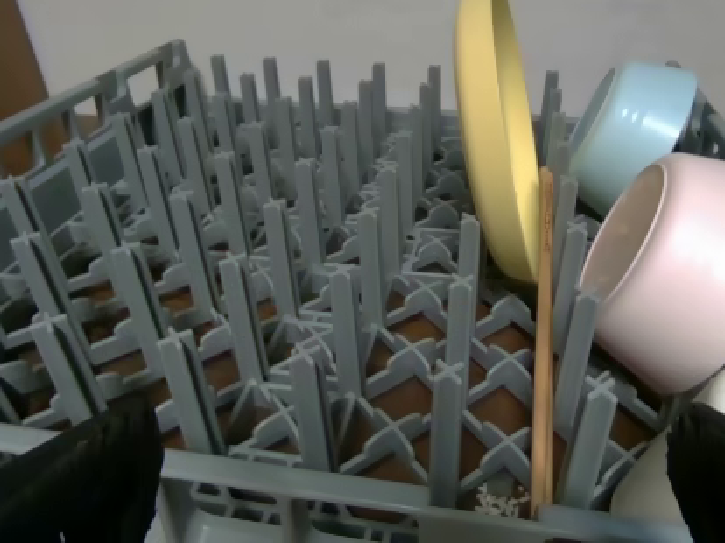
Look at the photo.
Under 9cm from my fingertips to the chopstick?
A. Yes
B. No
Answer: B
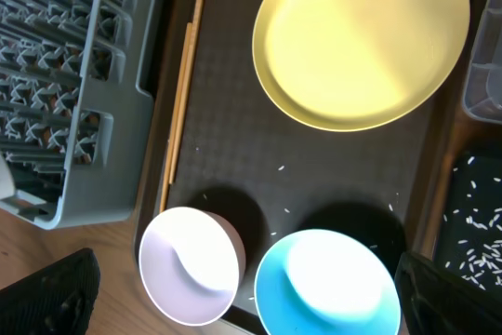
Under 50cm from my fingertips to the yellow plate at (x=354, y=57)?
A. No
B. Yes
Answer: B
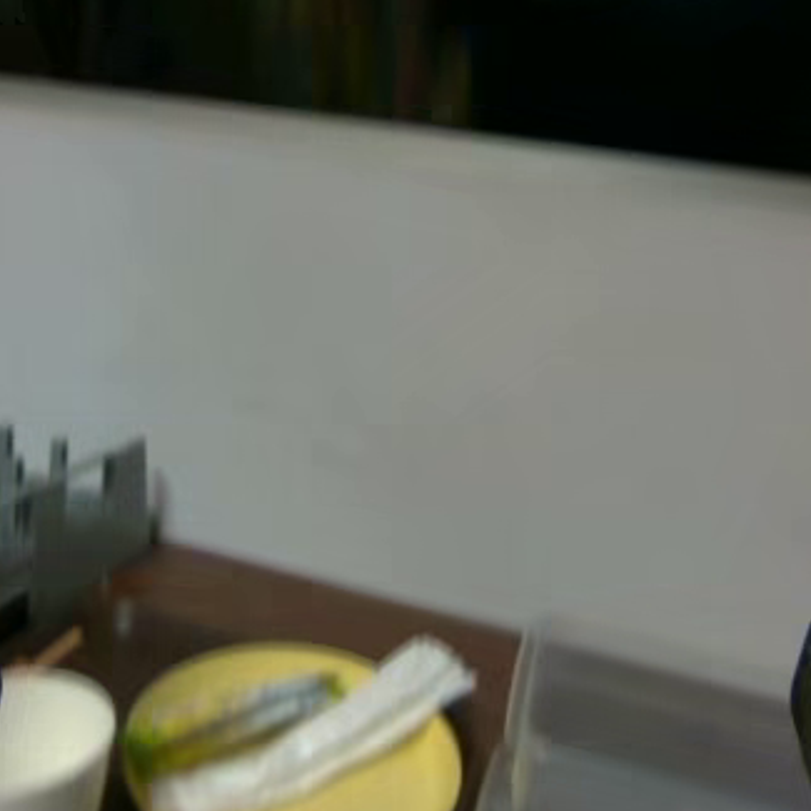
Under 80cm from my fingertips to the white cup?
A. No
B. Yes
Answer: B
